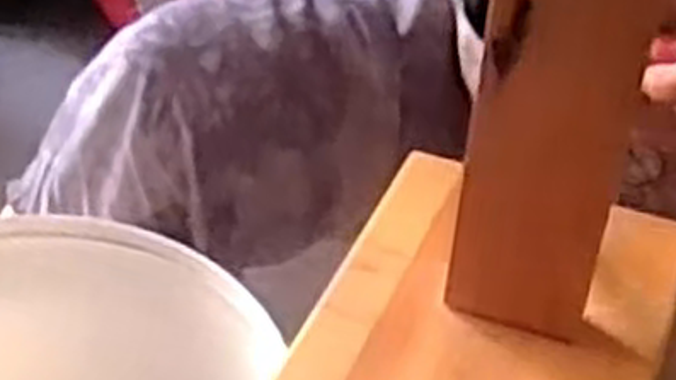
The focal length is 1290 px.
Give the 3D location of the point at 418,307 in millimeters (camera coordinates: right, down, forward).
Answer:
(34, 50, 544)

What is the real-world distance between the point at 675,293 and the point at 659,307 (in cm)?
1.6

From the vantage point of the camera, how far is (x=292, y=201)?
2.890 ft

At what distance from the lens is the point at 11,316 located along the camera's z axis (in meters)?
0.804

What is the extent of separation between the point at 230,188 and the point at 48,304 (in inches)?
5.60

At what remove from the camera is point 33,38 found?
5.332 feet

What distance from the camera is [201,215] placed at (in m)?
0.859

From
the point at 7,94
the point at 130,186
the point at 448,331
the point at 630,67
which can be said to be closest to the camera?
the point at 630,67

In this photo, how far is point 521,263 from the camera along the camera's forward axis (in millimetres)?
512

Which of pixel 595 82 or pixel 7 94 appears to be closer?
pixel 595 82

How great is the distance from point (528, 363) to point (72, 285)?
1.229 feet

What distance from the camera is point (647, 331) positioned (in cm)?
54.7

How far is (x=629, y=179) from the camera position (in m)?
0.828

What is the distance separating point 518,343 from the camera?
52.9cm

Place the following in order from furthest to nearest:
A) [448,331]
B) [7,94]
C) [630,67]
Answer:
[7,94], [448,331], [630,67]

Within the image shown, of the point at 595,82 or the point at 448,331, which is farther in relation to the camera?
the point at 448,331

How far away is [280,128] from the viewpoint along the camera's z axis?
838mm

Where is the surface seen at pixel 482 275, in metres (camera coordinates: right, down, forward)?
(0.058, 0.034, 0.520)

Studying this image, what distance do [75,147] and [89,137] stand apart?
0.052 ft

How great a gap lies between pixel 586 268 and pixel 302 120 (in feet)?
1.164

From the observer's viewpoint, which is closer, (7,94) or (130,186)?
(130,186)

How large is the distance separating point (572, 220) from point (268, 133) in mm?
367

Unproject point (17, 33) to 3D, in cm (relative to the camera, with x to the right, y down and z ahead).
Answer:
(-40.6, -19.9, 162.1)
